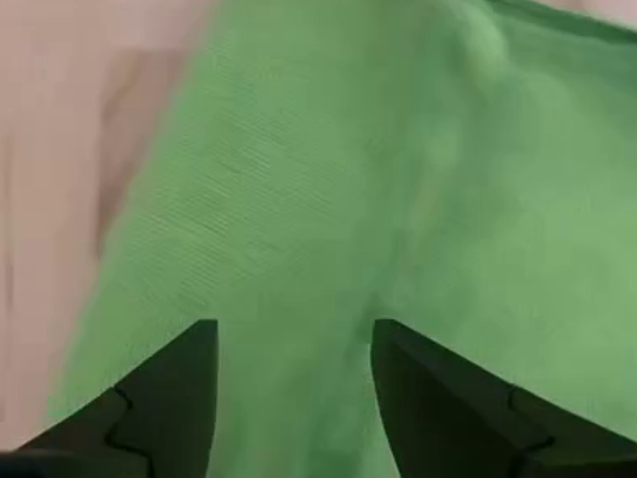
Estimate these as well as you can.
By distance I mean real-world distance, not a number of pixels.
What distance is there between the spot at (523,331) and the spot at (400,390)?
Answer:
Roughly 10.5 cm in a straight line.
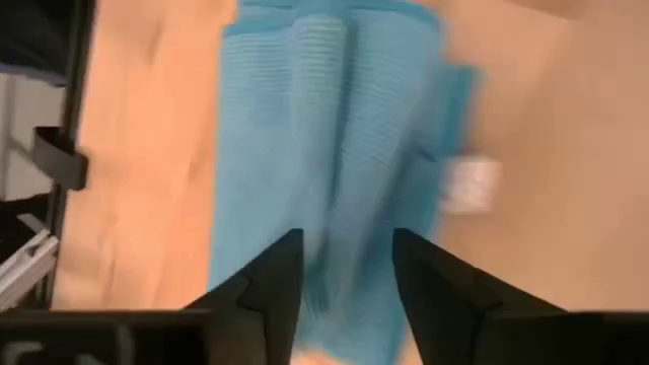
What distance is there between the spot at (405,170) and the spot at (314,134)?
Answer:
Roughly 3.7 cm in a straight line.
